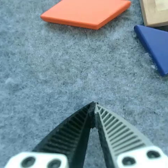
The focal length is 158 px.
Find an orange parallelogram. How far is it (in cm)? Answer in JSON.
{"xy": [85, 12], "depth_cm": 12.6}
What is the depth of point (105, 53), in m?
0.13
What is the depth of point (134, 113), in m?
0.13
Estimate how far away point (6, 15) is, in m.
0.14
